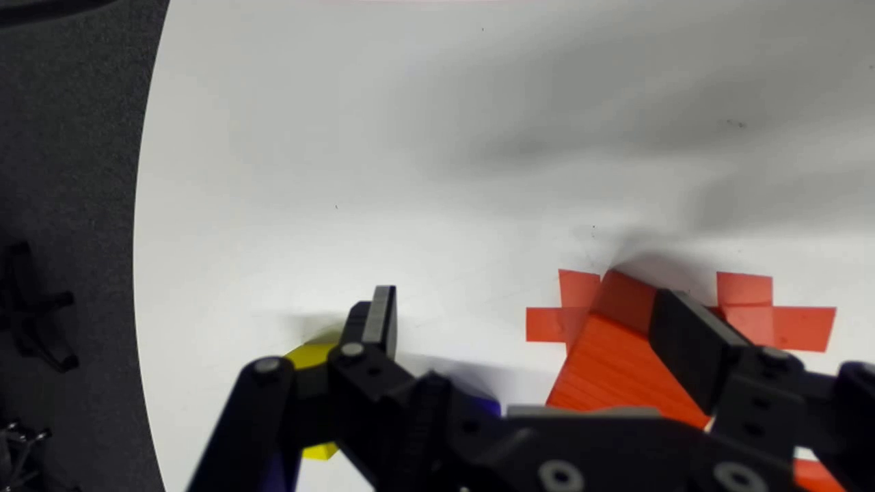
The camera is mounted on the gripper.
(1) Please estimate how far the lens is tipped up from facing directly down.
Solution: 31 degrees
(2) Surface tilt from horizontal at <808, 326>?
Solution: 0 degrees
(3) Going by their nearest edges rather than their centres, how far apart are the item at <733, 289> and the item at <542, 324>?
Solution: 66 mm
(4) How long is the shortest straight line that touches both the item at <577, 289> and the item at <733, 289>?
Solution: 46 mm
